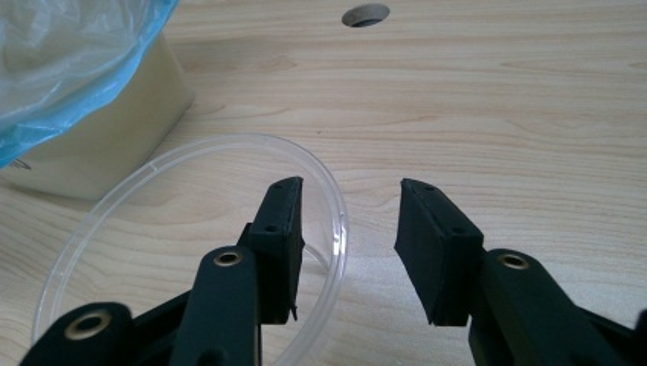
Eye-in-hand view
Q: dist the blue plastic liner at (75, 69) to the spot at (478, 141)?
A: roughly 25.2 cm
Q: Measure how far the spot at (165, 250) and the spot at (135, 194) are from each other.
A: roughly 6.6 cm
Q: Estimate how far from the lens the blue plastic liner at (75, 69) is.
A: roughly 19.9 cm
